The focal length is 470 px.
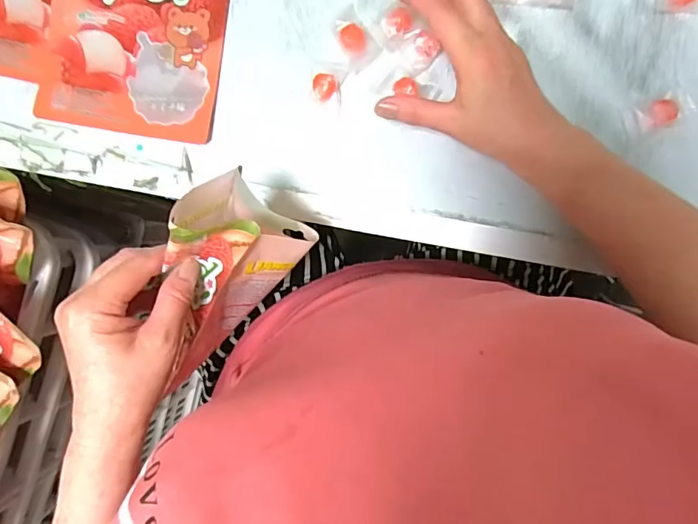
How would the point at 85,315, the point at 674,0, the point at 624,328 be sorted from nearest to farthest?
the point at 624,328, the point at 85,315, the point at 674,0

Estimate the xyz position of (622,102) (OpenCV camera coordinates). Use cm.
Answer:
(22.3, -13.0, 37.6)

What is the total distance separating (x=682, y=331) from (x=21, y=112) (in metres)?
0.555

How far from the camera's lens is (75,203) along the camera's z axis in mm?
688

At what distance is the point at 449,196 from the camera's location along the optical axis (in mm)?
396

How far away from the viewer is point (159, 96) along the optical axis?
41.3cm

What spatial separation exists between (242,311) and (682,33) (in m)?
0.413

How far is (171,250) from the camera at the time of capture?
11.86 inches

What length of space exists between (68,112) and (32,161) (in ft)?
0.206

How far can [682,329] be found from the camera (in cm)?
28.8

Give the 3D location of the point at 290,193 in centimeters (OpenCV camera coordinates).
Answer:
(-5.2, -6.0, 41.0)

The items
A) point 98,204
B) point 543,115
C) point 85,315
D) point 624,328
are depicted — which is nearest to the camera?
point 624,328

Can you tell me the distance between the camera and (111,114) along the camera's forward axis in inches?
16.25

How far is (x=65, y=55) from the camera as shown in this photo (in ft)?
1.367

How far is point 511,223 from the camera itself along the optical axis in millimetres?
394

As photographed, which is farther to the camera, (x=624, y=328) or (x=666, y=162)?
(x=666, y=162)

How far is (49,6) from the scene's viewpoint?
0.417m

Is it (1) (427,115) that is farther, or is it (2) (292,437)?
(1) (427,115)

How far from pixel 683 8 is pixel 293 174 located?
0.339 m

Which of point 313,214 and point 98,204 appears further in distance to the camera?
point 98,204

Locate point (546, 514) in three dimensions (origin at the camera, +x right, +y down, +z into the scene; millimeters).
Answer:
(64, 82, 150)

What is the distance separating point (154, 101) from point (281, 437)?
1.083 feet

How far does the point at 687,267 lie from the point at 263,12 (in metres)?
0.375
